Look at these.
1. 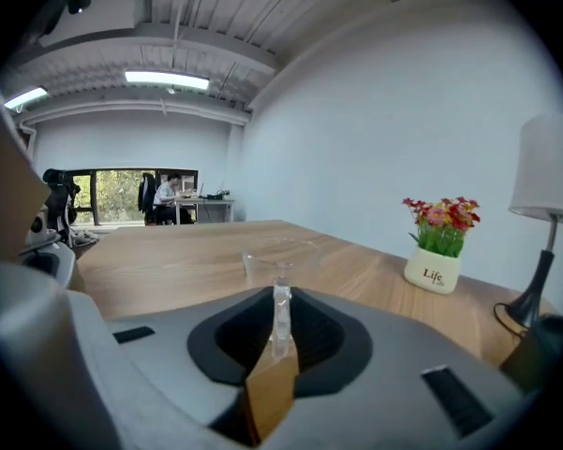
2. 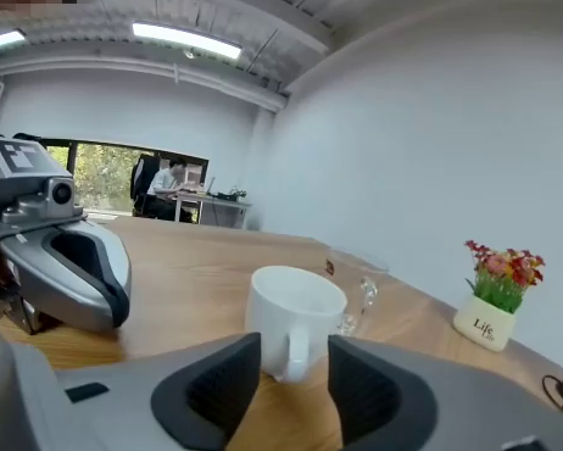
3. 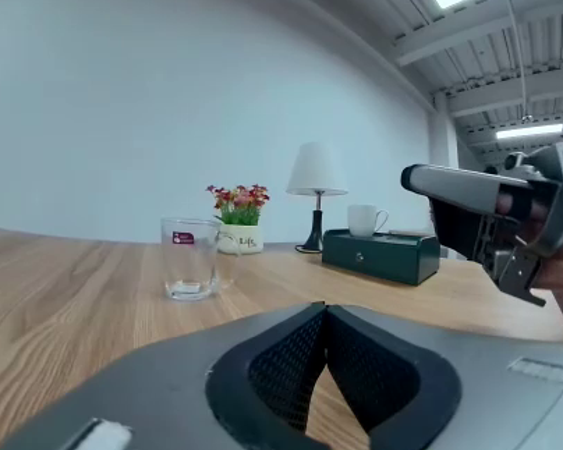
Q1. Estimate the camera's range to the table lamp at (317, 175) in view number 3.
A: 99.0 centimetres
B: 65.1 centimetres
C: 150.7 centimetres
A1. B

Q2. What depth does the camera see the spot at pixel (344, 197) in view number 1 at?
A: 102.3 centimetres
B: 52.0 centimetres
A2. A

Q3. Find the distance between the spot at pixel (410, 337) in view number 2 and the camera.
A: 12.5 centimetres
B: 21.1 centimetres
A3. B

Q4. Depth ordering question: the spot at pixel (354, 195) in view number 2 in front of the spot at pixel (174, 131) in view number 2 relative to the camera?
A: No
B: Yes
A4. B

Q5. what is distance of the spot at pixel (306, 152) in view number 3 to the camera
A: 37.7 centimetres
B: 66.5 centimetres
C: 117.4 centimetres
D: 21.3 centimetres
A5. B

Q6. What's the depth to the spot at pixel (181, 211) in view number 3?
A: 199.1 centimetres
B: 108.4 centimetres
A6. B

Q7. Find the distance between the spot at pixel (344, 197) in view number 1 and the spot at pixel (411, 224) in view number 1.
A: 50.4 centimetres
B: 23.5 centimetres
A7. A

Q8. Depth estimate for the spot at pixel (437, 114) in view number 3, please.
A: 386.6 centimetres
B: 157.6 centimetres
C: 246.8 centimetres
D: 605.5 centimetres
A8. C

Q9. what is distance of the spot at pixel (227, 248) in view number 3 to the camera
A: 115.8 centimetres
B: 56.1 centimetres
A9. B

